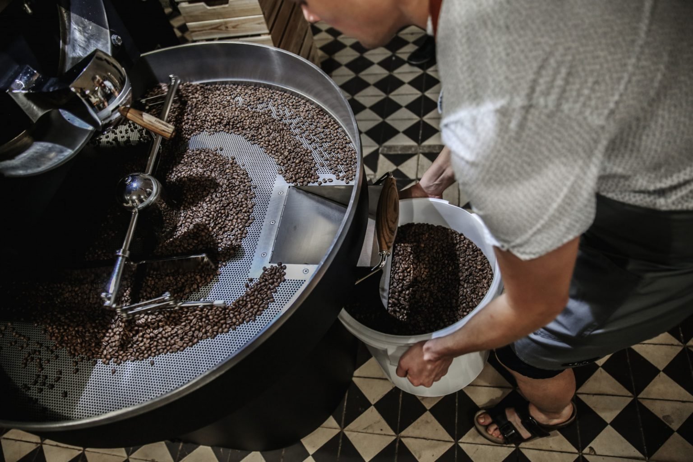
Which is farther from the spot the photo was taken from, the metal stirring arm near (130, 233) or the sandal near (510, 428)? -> The sandal.
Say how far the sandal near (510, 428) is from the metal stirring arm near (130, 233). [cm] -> 99.2 cm.
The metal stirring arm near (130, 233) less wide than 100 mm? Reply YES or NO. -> YES.
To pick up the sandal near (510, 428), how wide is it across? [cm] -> 9.1 cm.
